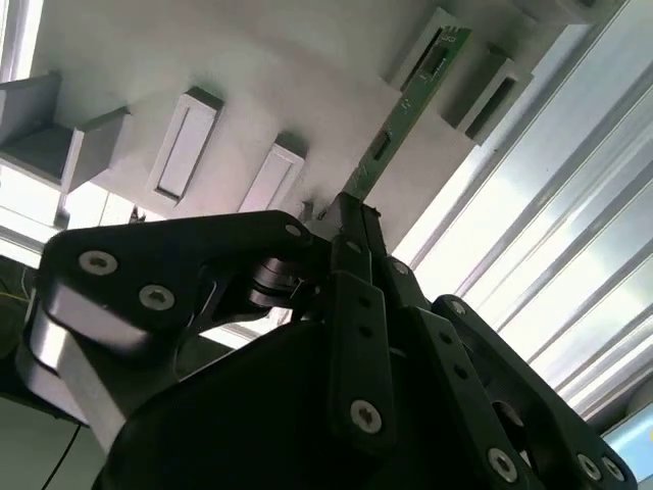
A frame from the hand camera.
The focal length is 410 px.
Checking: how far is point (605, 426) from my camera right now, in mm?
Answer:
315 millimetres.
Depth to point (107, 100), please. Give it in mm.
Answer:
I'd say 198 millimetres.
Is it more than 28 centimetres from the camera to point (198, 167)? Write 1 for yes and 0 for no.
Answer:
0
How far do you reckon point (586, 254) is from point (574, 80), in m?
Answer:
I'd say 0.106 metres.
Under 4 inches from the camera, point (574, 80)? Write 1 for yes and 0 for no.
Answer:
0
